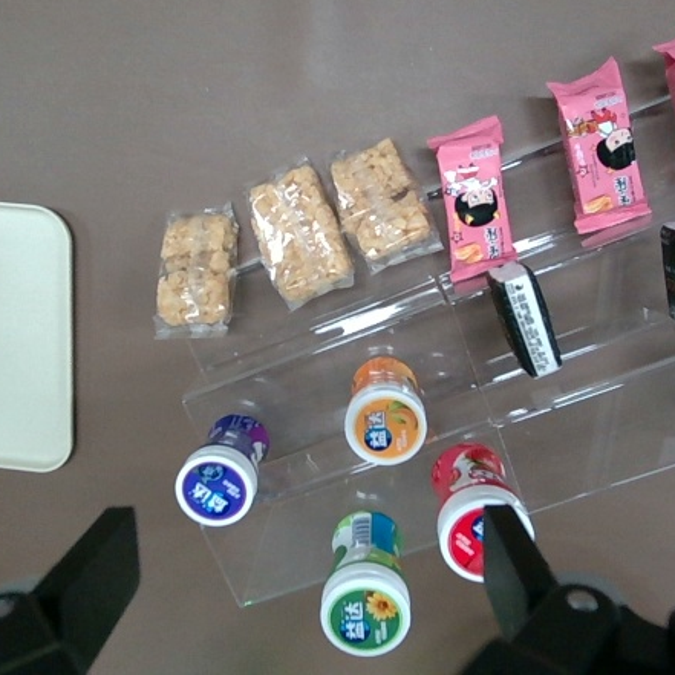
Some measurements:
Q: whats the distance to the green gum @ [365, 602] from the gripper fingers
I need it in meters.
A: About 0.232 meters.
